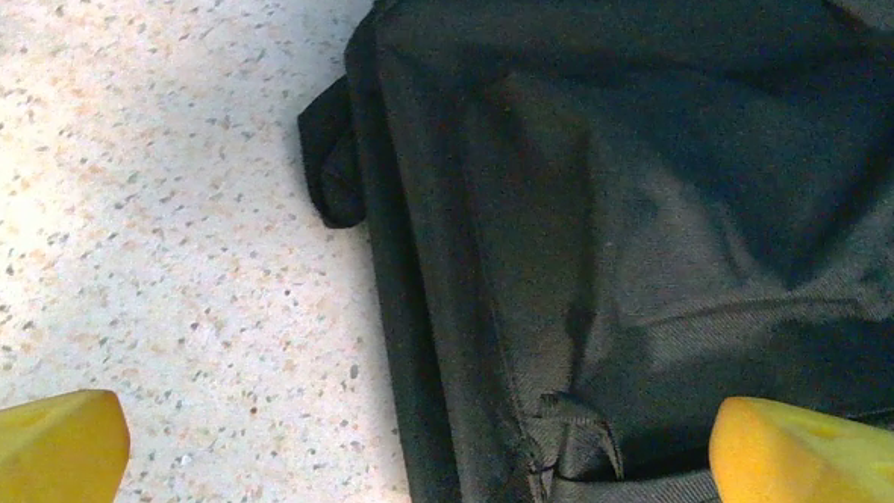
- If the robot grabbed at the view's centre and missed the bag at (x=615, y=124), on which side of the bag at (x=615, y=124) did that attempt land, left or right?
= left
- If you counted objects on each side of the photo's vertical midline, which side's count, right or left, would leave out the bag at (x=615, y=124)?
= left
